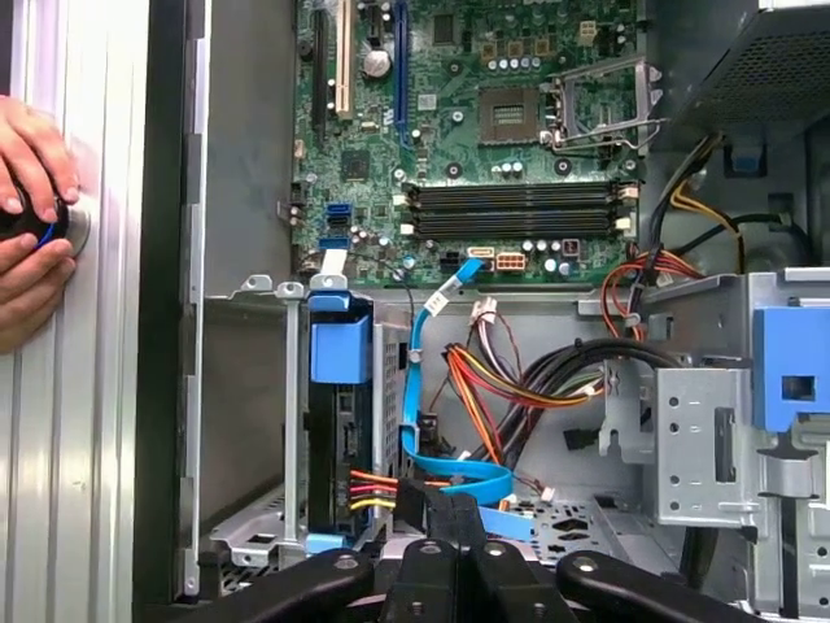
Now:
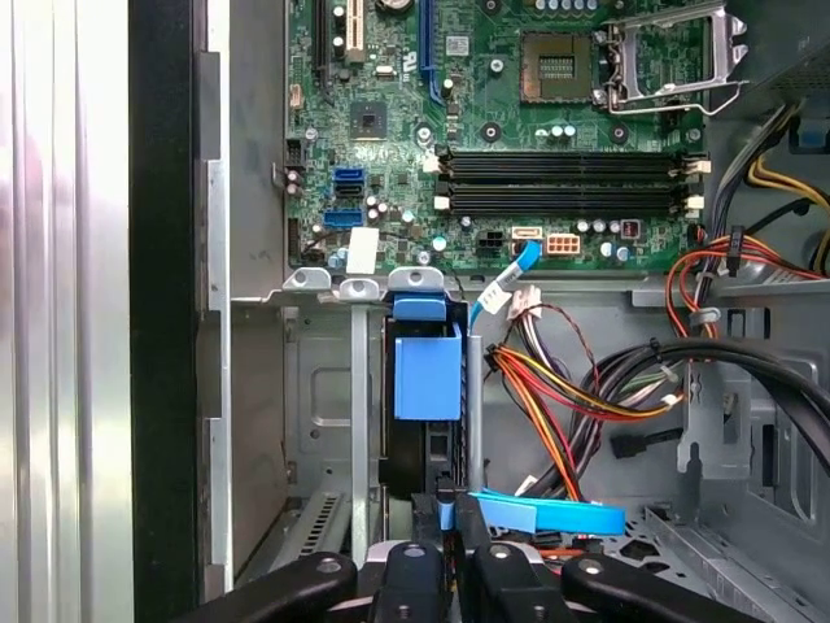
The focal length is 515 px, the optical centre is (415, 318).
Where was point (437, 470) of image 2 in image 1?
[345, 421]
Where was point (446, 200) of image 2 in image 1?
[411, 226]
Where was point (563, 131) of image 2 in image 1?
[512, 167]
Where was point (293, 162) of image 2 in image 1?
[296, 200]
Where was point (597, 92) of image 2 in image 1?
[543, 133]
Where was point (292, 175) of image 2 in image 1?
[294, 210]
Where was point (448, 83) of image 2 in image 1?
[415, 133]
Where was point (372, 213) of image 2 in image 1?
[355, 238]
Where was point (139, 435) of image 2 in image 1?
[141, 384]
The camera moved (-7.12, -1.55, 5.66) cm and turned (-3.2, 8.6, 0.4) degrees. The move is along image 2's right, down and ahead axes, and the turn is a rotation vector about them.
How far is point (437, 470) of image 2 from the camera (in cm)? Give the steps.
Match in image 1: (345, 421)
Lens distortion: small
With the camera's turn undone = (345, 421) rotated by (3.2, -8.6, -0.4) degrees = (266, 395)
Shift in x = 266 − 437 = -171 px
Pixels from centre = 266 − 415 = -149 px
Depth = (focal length × move right − pixels from centre × move ahead) / shift = (515 × (-7.12) − (-149) × 5.66) / (-171) = (-3666.8 − (-843.34)) / (-171) = -2823.46 / (-171) = 16.5 cm
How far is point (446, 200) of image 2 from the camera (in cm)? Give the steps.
Match in image 1: (411, 226)
Lens distortion: small
With the camera's turn undone = (411, 226) rotated by (3.2, -8.6, -0.4) degrees = (332, 195)
Shift in x = 332 − 446 = -114 px
Pixels from centre = 332 − 415 = -83 px
Depth = (focal length × move right − pixels from centre × move ahead) / shift = (515 × (-7.12) − (-83) × 5.66) / (-114) = (-3666.8 − (-469.78)) / (-114) = -3197.02 / (-114) = 28.0 cm
